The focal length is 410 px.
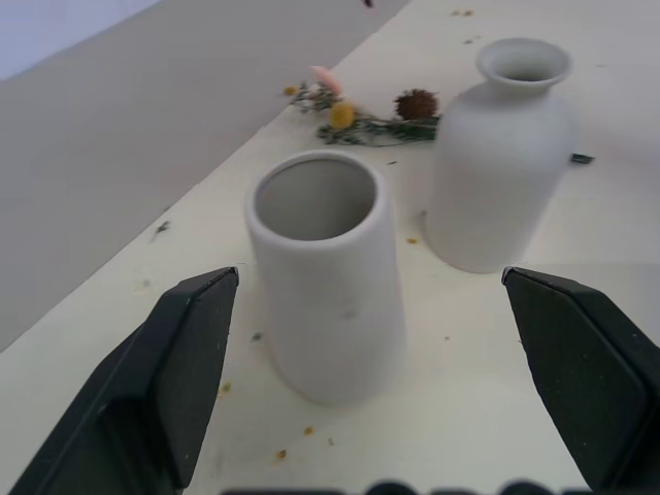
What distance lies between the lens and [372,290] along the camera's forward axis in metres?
0.172

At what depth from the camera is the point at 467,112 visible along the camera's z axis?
0.739 feet

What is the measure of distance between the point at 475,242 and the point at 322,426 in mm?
150

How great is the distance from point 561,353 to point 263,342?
0.715ft

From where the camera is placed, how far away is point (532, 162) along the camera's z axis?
0.217 metres

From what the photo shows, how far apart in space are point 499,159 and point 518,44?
67mm

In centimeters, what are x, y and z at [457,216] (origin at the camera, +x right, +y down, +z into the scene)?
(7.9, -2.2, 25.9)

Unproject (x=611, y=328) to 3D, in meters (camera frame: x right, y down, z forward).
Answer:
(0.047, 0.013, 0.068)

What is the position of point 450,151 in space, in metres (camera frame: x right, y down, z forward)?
(0.068, -0.058, 0.237)

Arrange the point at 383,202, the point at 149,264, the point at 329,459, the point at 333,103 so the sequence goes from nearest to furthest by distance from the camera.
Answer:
the point at 383,202, the point at 329,459, the point at 149,264, the point at 333,103

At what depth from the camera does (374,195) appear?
16.3 cm

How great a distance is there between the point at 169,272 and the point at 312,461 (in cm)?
18.0

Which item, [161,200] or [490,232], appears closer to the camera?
[490,232]

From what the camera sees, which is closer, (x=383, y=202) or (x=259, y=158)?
(x=383, y=202)

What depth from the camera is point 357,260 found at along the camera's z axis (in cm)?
15.4

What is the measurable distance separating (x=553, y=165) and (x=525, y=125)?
0.097ft

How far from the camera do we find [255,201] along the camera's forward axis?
163 millimetres

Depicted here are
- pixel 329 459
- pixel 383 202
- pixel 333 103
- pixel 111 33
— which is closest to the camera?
pixel 383 202

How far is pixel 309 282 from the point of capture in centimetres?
15.6

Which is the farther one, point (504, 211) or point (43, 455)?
point (504, 211)

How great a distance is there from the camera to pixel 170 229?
0.347m

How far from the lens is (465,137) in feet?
0.739

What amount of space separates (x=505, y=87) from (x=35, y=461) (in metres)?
0.227
